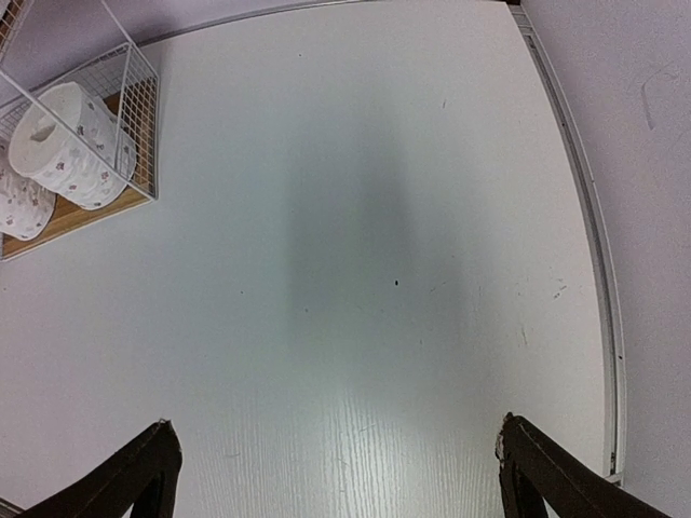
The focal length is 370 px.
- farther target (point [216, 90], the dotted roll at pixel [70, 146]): point [216, 90]
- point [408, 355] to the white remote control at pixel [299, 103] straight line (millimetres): not in view
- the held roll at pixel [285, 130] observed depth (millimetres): no held roll in this image
